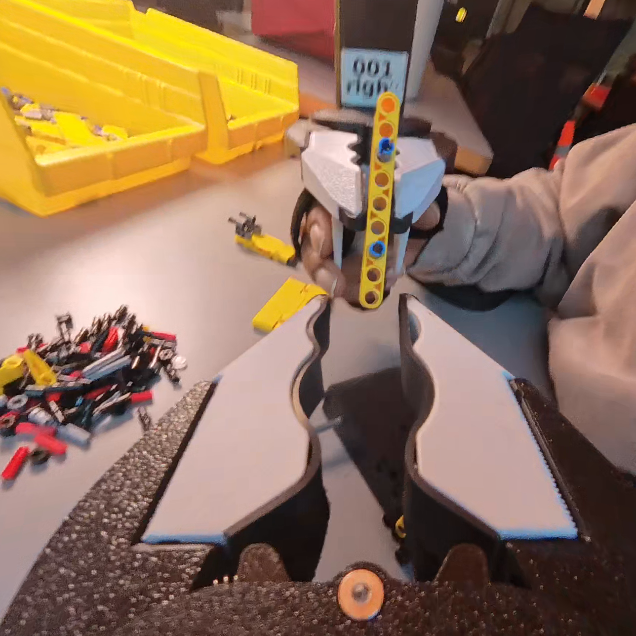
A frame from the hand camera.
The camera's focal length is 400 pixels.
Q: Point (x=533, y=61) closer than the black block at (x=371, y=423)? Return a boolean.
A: False
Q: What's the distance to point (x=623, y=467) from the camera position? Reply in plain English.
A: The distance between the lens and point (x=623, y=467) is 204mm.
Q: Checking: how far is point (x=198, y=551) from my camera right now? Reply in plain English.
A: The distance between the camera and point (x=198, y=551) comes out to 62mm.
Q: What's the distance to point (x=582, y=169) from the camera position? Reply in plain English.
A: Point (x=582, y=169) is at a depth of 360mm.
